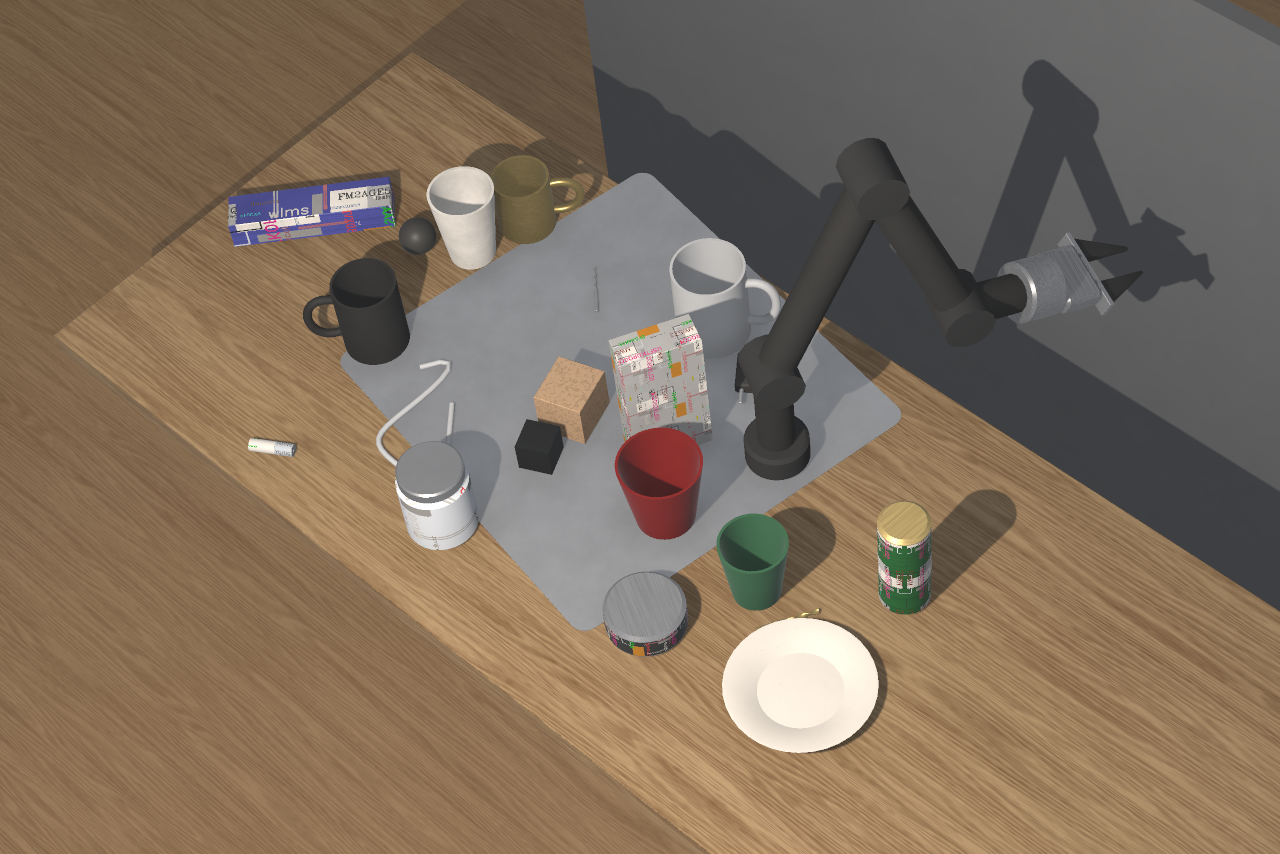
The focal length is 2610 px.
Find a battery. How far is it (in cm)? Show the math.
Location: (272, 447)
Edges: (248, 444), (295, 450)
Span in the image = √((295 - 248)² + (450 - 444)²) = 47 px
True span ≈ 5.3 cm
Depth = focal length × true span / span in the image = 2610 × 5.3 / 47 = 294.3 cm
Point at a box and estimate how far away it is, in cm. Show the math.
Location: (572, 398)
Edges: (544, 380), (602, 414)
Span in the image = √((602 - 544)² + (414 - 380)²) = 67 px
True span ≈ 7.3 cm
Depth = focal length × true span / span in the image = 2610 × 7.3 / 67 = 284.4 cm
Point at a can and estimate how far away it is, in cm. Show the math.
Location: (904, 557)
Edges: (878, 558), (930, 558)
Span in the image = 930 - 878 = 52 px
True span ≈ 5.1 cm
Depth = focal length × true span / span in the image = 2610 × 5.1 / 52 = 256.0 cm
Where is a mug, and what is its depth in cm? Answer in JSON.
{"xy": [717, 294], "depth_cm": 277.1}
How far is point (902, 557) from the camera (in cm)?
255.1
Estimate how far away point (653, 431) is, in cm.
269.0
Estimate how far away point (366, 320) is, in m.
2.83
